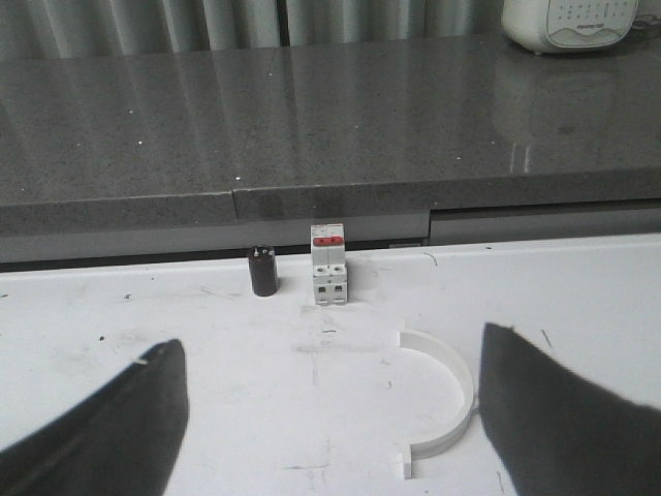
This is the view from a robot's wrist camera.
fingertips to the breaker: 408 mm
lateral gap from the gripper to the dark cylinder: left by 76 mm
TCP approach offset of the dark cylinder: 398 mm
